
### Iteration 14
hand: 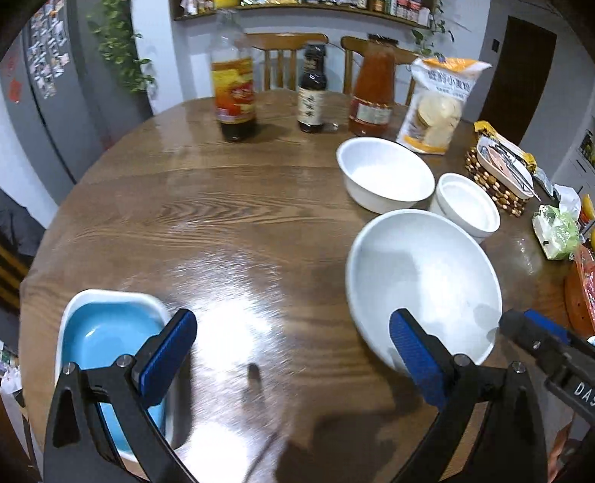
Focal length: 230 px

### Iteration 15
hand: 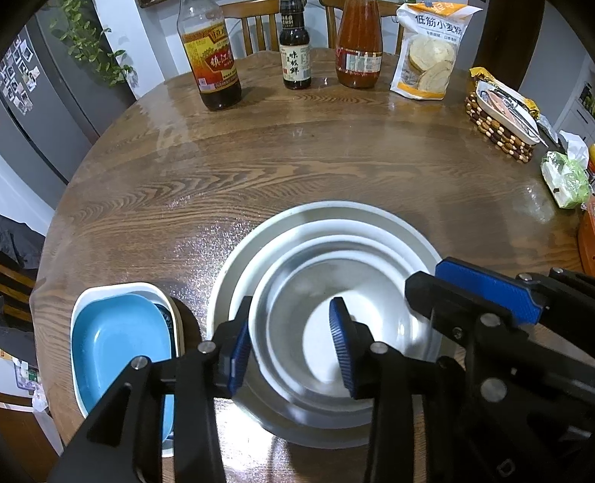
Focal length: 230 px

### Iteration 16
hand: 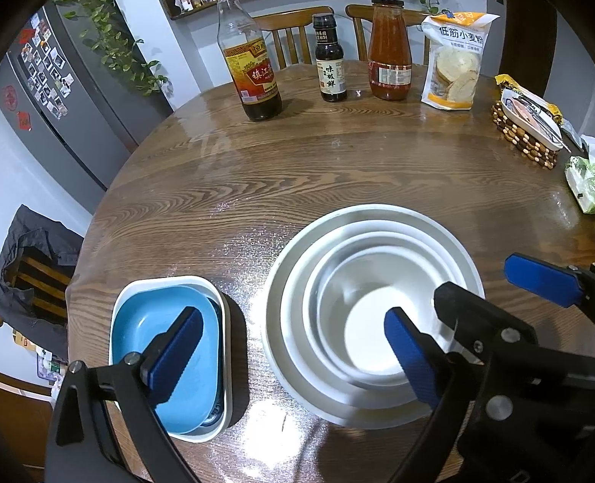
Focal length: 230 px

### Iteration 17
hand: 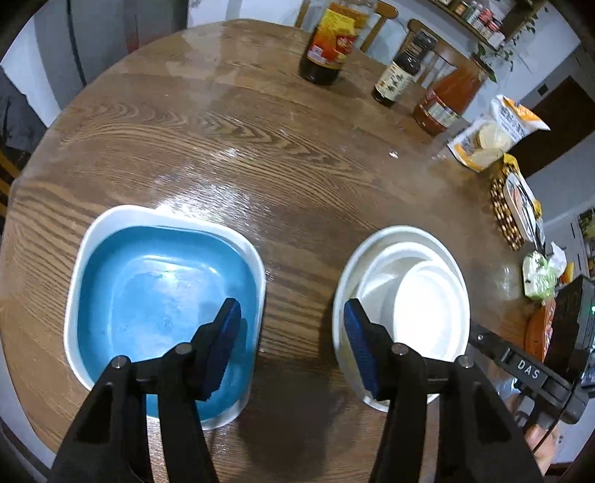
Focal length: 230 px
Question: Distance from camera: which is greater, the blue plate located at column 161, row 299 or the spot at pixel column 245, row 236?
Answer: The spot at pixel column 245, row 236

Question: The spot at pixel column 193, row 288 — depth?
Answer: 0.156 meters

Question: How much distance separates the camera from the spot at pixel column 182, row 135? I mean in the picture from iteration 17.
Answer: 0.205 meters

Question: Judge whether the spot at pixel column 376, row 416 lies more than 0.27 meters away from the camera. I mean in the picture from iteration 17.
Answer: Nope

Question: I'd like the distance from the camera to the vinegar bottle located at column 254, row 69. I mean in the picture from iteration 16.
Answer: 0.257 meters

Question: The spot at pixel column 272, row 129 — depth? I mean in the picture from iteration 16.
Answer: 0.324 meters

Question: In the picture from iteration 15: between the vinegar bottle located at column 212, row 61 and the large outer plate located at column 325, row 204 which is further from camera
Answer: The vinegar bottle

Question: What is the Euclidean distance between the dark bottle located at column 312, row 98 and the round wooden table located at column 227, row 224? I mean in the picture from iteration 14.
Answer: 0.235 meters

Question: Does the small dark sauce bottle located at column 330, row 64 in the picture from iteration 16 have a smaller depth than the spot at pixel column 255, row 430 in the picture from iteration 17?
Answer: Nope

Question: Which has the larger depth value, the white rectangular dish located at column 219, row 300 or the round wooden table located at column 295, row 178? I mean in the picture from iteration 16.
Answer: The round wooden table

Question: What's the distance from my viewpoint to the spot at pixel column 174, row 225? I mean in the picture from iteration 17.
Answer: 0.144 meters

